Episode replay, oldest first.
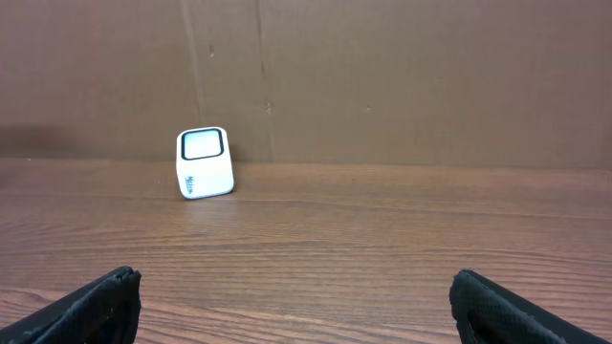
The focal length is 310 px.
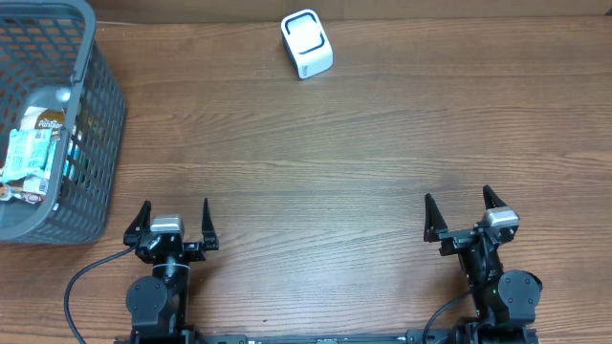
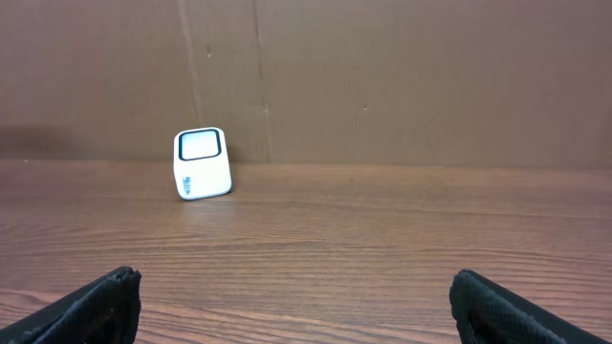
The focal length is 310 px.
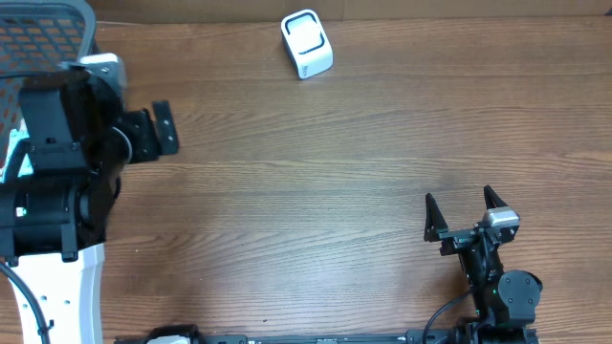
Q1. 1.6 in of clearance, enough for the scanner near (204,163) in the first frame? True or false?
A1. False.

